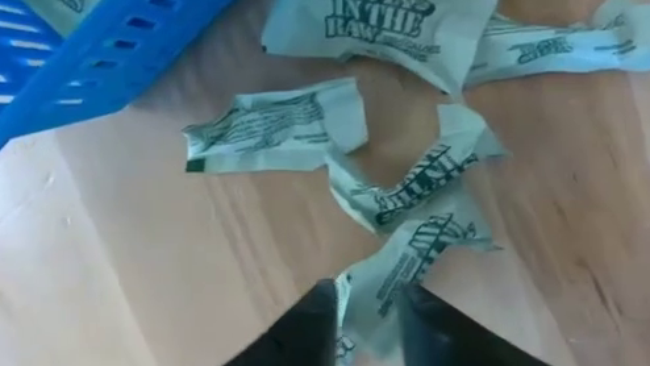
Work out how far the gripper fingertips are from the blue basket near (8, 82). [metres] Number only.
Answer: 0.113
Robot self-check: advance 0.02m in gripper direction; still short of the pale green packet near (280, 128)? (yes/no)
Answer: yes
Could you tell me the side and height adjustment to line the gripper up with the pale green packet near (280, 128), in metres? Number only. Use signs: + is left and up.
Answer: +0.027, +0.040
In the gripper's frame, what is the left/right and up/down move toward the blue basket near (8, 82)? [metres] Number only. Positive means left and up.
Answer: +0.097, +0.054
